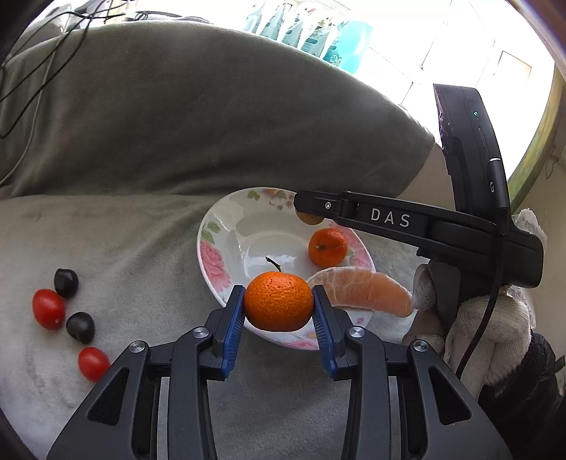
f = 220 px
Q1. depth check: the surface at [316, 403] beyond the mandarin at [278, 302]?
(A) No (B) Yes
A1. (B)

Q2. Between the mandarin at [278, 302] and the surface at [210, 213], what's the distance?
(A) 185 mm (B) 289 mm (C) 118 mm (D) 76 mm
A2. (C)

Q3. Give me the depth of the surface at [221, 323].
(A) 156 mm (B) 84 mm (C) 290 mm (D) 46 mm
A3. (B)

